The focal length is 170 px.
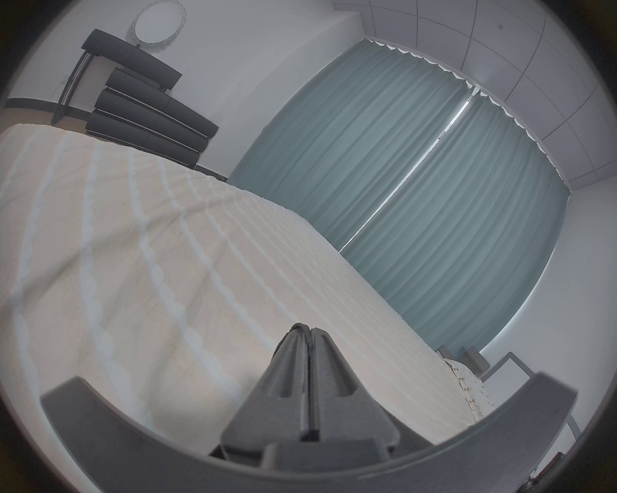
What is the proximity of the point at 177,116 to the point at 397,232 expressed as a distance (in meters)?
2.191

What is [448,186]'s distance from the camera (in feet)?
3.575

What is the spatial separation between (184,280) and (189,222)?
12.8 centimetres

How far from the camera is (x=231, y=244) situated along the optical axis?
0.298m

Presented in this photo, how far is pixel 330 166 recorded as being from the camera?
4.797ft

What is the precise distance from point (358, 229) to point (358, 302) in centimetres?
90.7

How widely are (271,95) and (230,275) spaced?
6.998 feet

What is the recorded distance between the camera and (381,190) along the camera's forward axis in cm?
130.3

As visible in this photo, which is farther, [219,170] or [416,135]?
[219,170]

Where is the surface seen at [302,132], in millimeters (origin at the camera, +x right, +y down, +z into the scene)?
(-60, -1203, 1553)

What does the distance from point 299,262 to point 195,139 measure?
1.770 m

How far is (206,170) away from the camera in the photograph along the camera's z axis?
168.9 cm

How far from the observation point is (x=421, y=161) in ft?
3.825

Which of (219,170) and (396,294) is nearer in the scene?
(396,294)

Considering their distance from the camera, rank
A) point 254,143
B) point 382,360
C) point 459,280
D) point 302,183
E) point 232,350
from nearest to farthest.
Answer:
1. point 232,350
2. point 382,360
3. point 459,280
4. point 302,183
5. point 254,143

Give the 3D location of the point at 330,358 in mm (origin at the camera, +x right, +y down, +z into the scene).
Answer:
(10, 50, 65)

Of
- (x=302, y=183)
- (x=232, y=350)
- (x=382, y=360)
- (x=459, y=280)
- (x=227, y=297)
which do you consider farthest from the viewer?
(x=302, y=183)

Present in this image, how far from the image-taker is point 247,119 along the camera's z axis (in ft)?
5.020

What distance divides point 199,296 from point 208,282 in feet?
0.092

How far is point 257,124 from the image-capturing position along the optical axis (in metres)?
1.643

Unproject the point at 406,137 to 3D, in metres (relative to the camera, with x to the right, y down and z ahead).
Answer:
(0.886, -0.985, 1.198)

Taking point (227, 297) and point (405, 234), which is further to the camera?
point (405, 234)

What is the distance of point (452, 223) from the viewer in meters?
1.090
